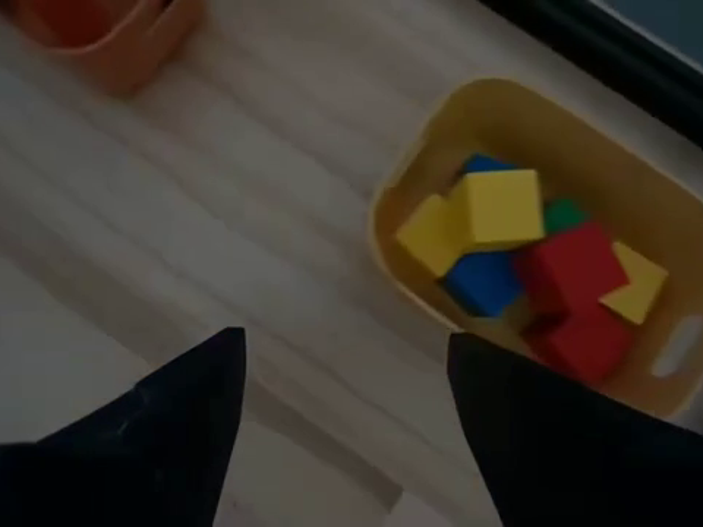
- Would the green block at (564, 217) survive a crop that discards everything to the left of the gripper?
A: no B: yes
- B
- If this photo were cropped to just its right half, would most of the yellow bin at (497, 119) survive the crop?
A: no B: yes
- B
